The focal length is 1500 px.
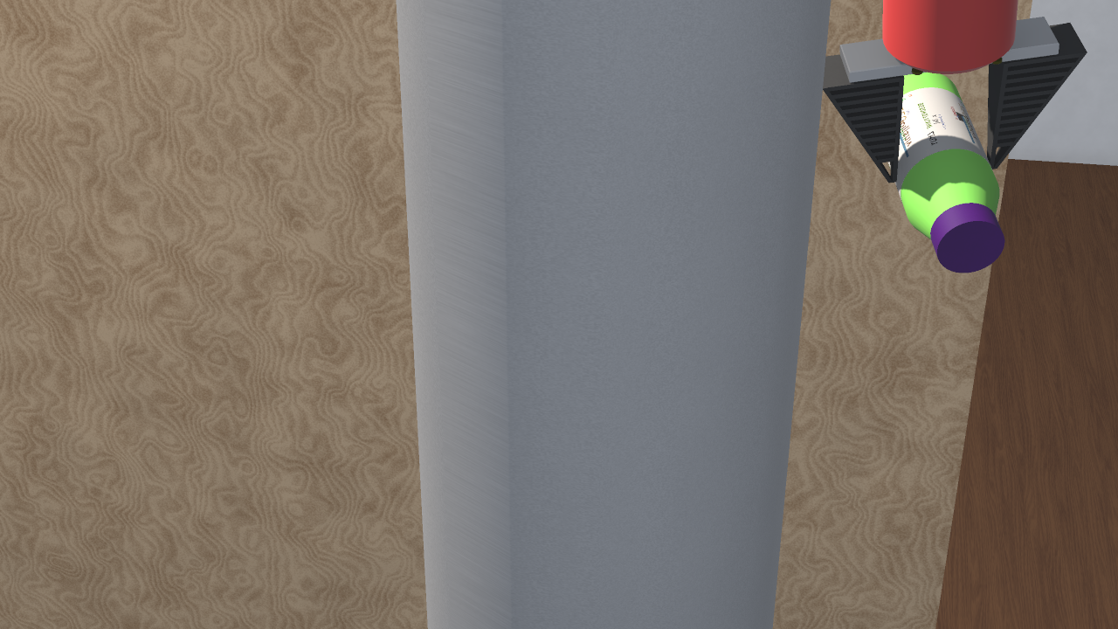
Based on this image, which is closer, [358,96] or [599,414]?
[599,414]

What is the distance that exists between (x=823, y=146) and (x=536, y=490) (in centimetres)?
58.6

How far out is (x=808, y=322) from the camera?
0.882 metres

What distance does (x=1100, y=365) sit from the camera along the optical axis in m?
2.767

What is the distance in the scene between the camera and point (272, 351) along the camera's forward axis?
0.970 metres

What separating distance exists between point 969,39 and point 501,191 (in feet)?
1.432

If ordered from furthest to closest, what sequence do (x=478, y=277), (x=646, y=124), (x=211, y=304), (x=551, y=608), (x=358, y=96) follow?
(x=211, y=304) > (x=358, y=96) > (x=551, y=608) > (x=478, y=277) > (x=646, y=124)

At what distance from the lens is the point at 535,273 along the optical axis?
9.76 inches

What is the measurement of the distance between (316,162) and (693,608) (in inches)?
25.45

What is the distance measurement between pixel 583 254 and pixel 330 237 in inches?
27.10

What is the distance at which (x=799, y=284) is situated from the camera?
0.273 metres

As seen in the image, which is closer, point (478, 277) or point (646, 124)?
point (646, 124)

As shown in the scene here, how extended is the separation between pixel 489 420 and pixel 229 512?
82.3 cm

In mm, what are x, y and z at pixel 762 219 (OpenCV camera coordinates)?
(34, -16, 251)

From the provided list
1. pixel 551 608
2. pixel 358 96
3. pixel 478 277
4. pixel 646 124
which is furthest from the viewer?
pixel 358 96

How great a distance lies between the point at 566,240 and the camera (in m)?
0.243

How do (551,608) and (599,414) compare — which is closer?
(599,414)

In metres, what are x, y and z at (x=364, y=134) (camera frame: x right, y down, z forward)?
(-0.113, -0.104, 0.874)

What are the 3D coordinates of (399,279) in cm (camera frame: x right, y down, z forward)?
(-9.8, -2.1, 92.2)

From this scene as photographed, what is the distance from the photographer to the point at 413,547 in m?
1.035

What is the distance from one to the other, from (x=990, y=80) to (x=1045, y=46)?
35 mm

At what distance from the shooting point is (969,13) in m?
0.620

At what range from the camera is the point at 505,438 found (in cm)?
26.6
